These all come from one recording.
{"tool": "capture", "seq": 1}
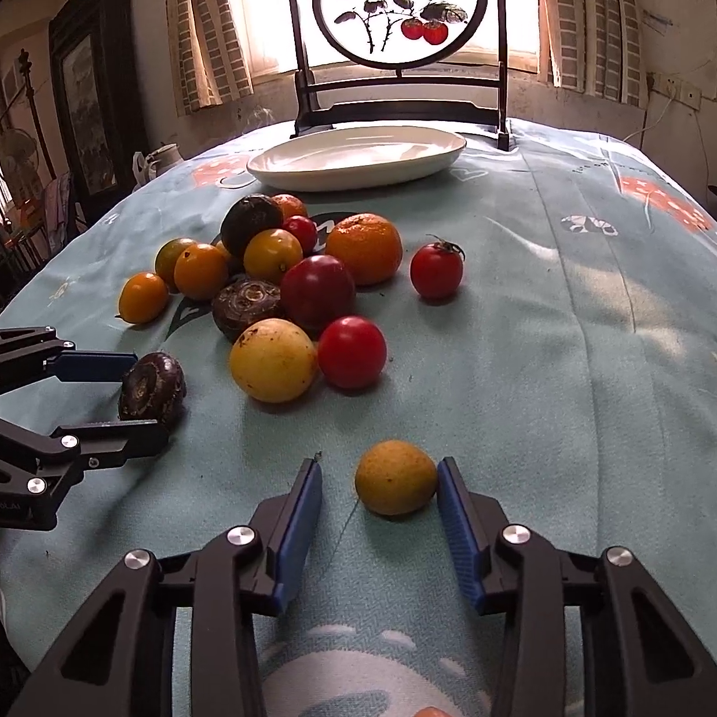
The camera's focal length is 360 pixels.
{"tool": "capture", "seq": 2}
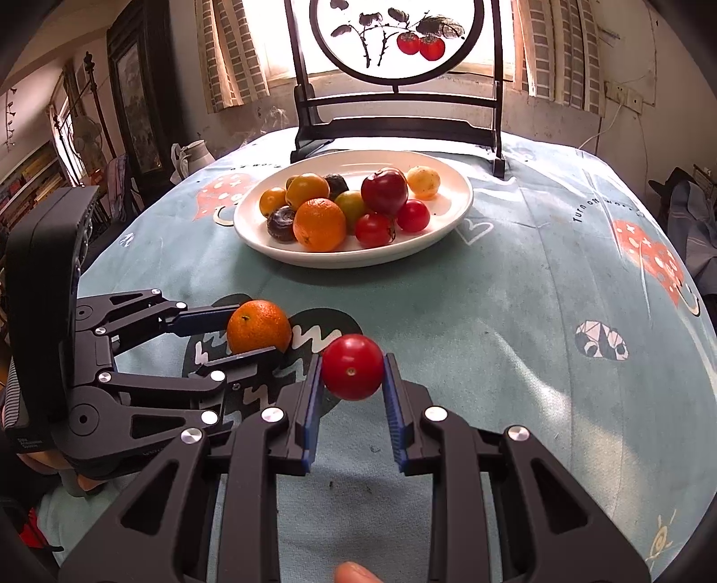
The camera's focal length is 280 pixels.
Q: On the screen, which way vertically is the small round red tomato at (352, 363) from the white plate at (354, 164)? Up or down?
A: down
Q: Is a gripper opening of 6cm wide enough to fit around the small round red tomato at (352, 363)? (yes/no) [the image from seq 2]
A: yes
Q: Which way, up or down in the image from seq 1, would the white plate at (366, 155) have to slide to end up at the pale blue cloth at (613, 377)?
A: down
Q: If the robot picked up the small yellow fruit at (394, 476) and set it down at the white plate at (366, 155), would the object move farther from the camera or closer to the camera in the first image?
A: farther
